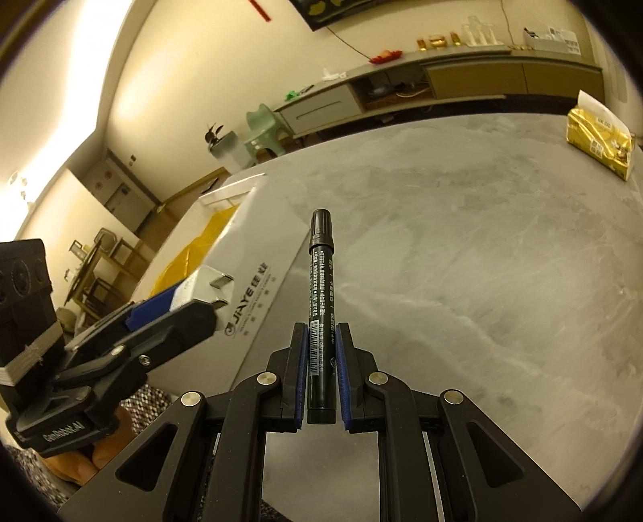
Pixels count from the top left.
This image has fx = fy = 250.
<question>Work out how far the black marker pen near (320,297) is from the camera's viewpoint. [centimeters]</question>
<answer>13.2 cm.</answer>
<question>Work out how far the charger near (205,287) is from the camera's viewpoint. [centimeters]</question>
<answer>11.2 cm.</answer>
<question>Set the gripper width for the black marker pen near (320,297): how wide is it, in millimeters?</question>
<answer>13 mm.</answer>
